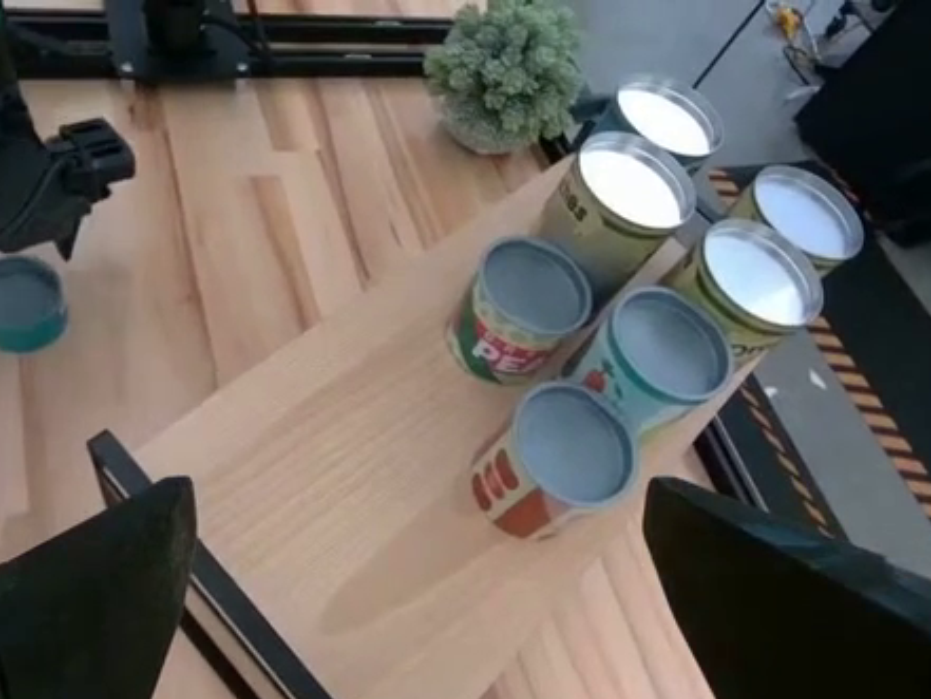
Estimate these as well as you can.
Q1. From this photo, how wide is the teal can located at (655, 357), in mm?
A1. 60 mm

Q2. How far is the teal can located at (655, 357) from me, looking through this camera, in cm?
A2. 33.1 cm

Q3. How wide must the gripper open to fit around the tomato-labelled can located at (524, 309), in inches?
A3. 2.2 in

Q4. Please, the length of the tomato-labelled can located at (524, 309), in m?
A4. 0.084 m

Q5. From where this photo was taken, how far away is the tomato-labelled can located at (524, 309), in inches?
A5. 14.3 in

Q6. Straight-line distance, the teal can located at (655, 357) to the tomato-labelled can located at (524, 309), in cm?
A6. 7.0 cm

